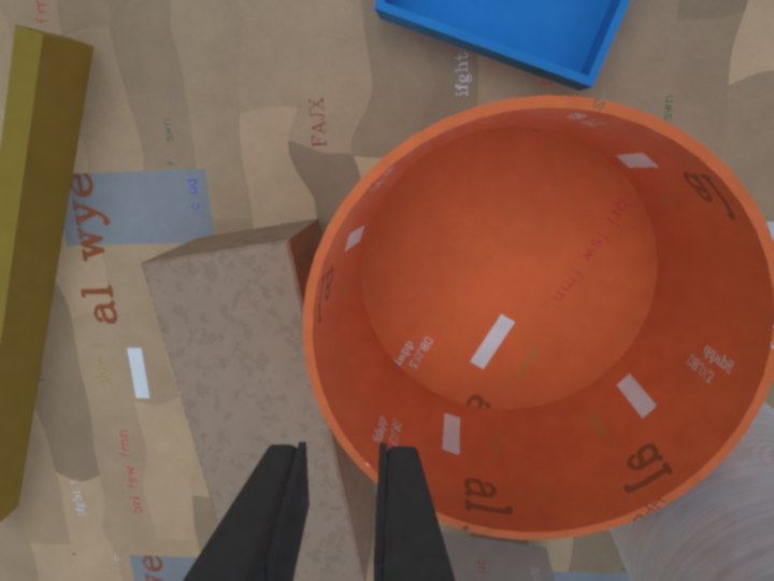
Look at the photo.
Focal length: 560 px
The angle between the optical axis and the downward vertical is 17°.
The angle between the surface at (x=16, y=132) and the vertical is 90°.
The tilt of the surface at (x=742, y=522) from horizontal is 90°.
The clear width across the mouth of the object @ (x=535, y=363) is 4 in.
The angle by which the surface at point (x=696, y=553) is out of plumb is 0°.
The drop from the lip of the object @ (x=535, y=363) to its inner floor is 2 in.
